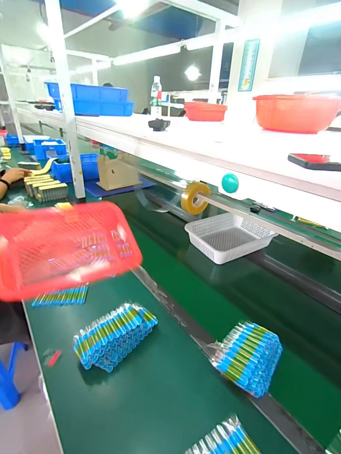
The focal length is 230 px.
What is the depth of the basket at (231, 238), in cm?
104.9
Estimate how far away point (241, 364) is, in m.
0.524
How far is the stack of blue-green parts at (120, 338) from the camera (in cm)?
59.3
